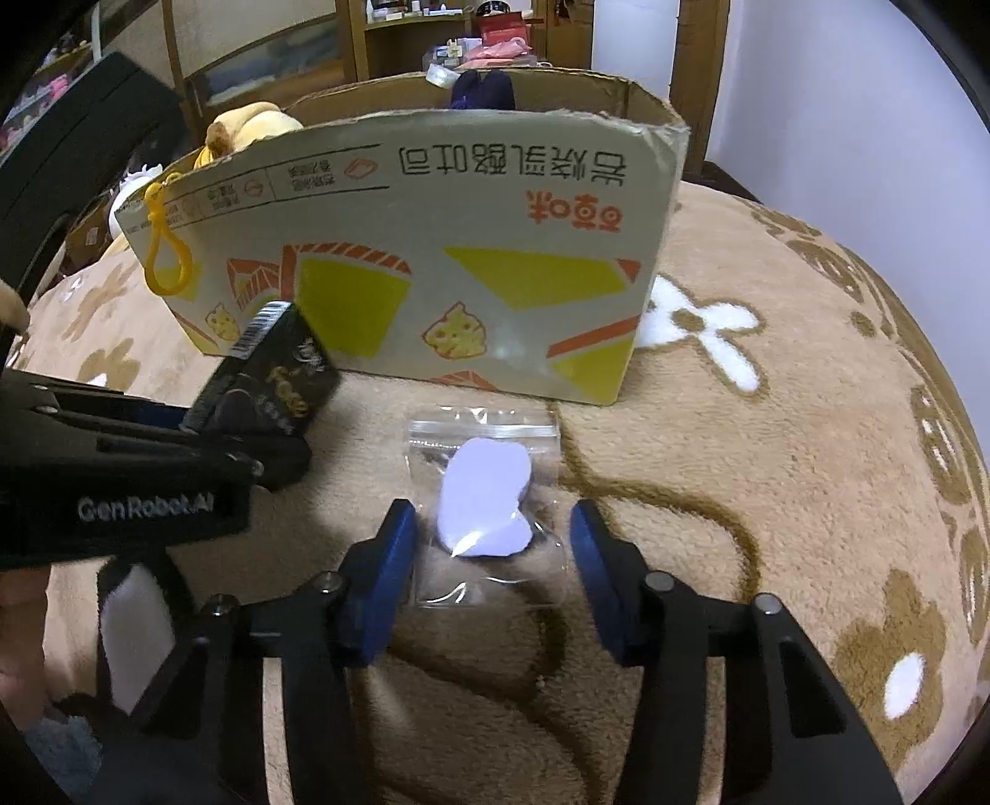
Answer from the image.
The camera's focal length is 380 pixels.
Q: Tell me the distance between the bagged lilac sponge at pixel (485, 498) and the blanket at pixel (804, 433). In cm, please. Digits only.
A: 14.7
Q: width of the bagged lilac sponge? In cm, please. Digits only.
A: 2.7
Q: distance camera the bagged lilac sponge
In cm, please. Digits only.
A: 11.8
